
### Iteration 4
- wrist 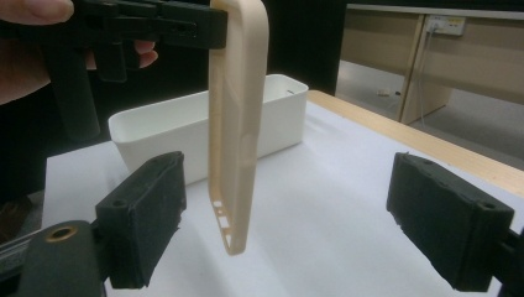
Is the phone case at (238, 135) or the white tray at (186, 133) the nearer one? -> The closer one is the phone case.
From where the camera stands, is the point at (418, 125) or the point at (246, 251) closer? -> The point at (246, 251) is nearer the lens.
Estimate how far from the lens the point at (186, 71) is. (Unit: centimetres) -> It's roughly 98.3cm from the lens.
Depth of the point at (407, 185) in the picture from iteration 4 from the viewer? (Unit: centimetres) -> Around 8.8cm.

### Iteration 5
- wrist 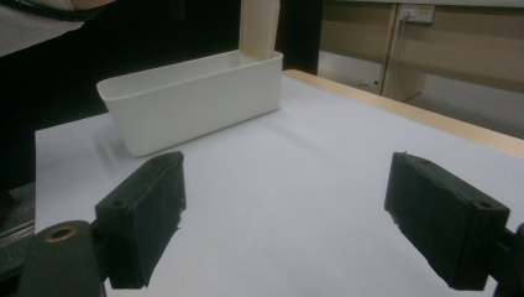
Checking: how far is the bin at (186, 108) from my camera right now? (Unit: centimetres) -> Around 38.0cm.
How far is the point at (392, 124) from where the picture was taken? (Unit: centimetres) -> About 42.4cm.
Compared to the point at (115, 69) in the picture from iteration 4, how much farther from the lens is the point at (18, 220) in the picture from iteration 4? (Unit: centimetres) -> It's 96.1cm farther away.
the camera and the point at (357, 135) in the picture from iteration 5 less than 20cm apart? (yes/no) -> No
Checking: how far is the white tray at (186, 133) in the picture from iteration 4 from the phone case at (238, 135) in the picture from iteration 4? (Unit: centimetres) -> That's roughly 19.9cm.
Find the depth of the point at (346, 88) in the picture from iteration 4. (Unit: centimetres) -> The camera is 241.8cm from the point at (346, 88) in the picture from iteration 4.
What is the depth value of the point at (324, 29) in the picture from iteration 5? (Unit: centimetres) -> Close to 191.8cm.
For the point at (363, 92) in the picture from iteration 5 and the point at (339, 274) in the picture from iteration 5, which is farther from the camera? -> The point at (363, 92) in the picture from iteration 5 is deeper.
